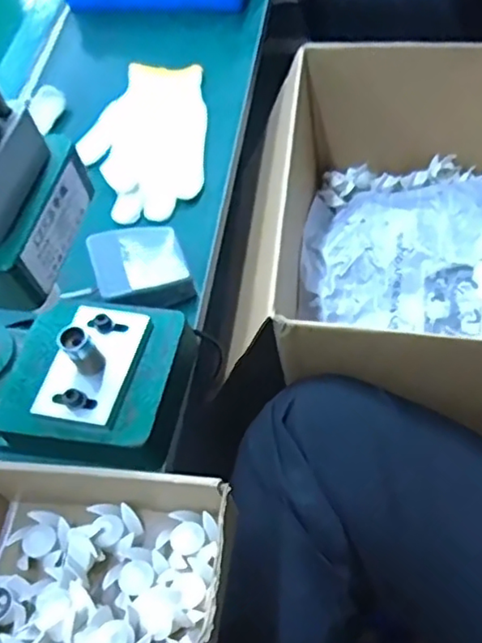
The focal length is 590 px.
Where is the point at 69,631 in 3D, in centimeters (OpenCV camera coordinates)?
(-11.1, 20.3, 38.2)

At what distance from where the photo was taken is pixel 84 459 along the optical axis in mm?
496

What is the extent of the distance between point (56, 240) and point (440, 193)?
1.918 ft

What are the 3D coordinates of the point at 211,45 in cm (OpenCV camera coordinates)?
(-2.6, -32.5, 80.7)

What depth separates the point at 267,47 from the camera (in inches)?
43.48

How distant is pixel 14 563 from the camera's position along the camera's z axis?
45.3 cm

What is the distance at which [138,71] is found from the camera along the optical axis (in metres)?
0.777

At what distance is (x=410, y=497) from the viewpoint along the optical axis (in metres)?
0.462

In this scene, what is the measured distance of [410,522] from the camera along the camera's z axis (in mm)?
458

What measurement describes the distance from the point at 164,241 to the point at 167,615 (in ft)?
1.140

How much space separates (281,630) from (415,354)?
0.866ft

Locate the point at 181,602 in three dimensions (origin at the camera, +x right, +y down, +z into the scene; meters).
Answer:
(-0.041, 0.195, 0.395)

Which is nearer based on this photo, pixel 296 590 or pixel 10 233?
pixel 10 233

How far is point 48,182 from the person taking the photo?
360 mm

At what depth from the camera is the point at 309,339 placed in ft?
1.735

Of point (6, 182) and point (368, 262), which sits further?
point (368, 262)

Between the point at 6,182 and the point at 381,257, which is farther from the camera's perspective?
the point at 381,257

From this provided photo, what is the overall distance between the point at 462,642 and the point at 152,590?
278mm

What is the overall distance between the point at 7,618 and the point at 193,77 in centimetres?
60.4

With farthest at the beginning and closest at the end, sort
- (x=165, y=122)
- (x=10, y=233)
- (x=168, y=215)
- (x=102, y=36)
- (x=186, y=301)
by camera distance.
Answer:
(x=102, y=36) → (x=165, y=122) → (x=168, y=215) → (x=186, y=301) → (x=10, y=233)

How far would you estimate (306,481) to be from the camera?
474 millimetres

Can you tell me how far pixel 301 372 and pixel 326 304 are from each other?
15.2cm

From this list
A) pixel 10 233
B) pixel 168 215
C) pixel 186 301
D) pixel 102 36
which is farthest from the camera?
pixel 102 36
